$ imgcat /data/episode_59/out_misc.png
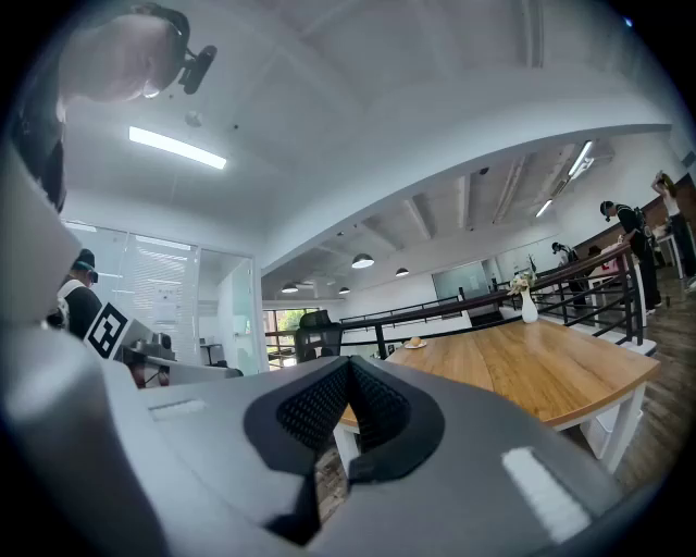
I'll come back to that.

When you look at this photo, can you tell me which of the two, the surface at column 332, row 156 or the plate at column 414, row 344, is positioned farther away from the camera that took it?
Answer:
surface at column 332, row 156
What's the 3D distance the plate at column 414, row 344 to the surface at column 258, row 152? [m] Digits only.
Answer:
3.27
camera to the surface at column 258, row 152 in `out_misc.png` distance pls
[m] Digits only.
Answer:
2.05
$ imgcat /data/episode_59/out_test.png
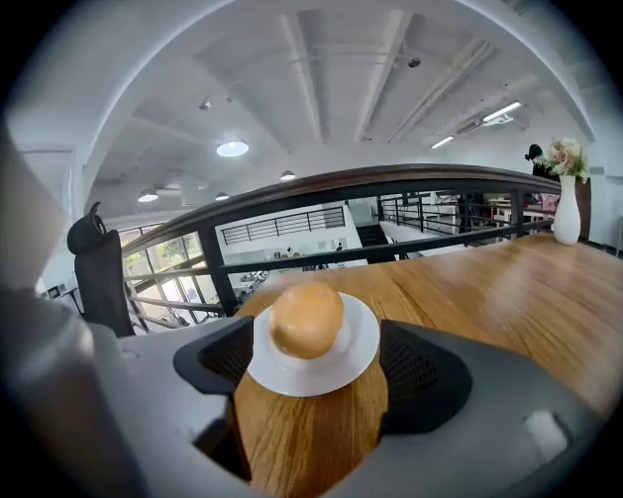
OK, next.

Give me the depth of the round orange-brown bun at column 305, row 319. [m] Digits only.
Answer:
0.13
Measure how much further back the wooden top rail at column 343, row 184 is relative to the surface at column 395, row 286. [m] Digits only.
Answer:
0.14
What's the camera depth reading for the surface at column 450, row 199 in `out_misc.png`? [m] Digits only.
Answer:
4.24
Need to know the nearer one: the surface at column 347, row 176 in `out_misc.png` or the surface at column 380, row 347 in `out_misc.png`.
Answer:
surface at column 380, row 347 in `out_misc.png`
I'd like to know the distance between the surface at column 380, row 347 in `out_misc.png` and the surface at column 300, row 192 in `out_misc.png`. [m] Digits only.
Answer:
2.71
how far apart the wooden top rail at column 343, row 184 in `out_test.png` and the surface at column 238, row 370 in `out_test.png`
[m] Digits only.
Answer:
0.41
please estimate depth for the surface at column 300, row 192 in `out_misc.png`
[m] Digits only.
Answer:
2.64
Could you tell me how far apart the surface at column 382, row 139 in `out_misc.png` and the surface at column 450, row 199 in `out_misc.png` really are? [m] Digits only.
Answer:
3.60
